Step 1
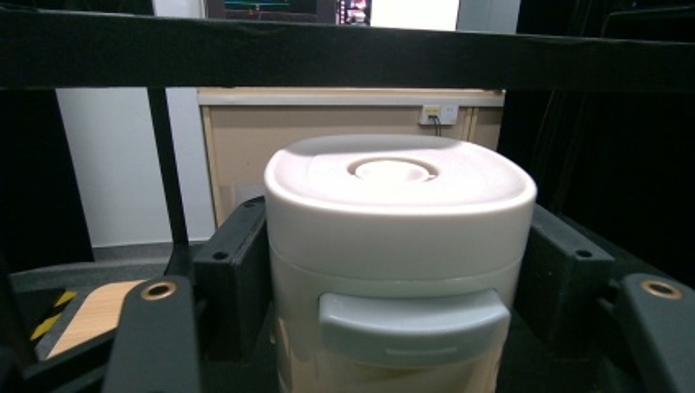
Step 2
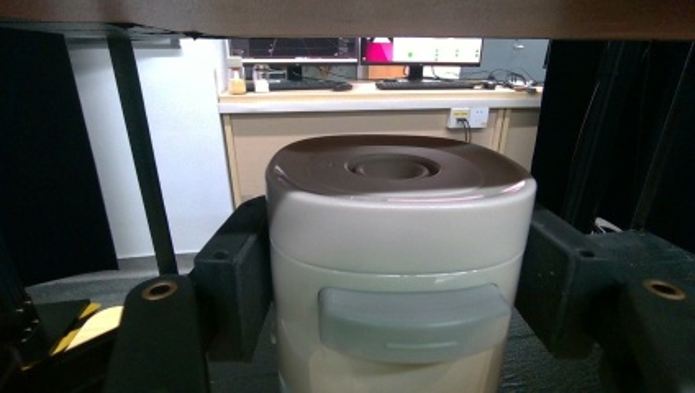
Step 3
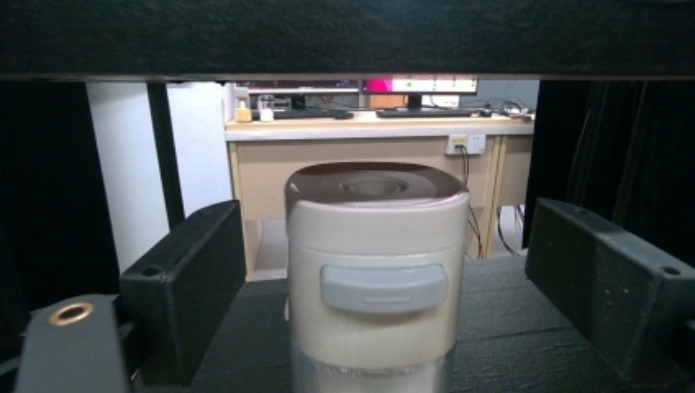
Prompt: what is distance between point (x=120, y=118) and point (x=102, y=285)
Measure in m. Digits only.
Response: 0.65

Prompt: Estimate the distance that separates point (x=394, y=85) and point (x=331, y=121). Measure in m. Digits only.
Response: 0.48

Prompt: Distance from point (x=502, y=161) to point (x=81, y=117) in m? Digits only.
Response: 1.70

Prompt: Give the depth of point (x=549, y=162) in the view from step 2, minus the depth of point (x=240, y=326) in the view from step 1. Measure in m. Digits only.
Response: 1.36

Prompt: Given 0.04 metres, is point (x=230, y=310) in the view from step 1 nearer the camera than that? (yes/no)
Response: no

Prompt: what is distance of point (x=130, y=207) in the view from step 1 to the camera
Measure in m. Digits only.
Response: 1.49

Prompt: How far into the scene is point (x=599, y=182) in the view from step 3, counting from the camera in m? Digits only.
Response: 1.37

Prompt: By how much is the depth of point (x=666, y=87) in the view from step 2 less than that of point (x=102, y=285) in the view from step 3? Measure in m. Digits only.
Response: 0.19

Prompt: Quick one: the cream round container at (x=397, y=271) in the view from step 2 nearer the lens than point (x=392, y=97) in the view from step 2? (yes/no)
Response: yes

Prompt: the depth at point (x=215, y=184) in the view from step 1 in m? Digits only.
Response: 1.58

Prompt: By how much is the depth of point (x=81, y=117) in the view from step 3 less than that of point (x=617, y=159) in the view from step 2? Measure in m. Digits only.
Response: 0.20

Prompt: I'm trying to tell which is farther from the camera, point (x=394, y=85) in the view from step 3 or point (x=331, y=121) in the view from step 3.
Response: point (x=394, y=85) in the view from step 3

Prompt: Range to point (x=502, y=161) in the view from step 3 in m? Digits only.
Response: 1.69

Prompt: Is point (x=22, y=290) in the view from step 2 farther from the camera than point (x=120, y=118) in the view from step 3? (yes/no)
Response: no

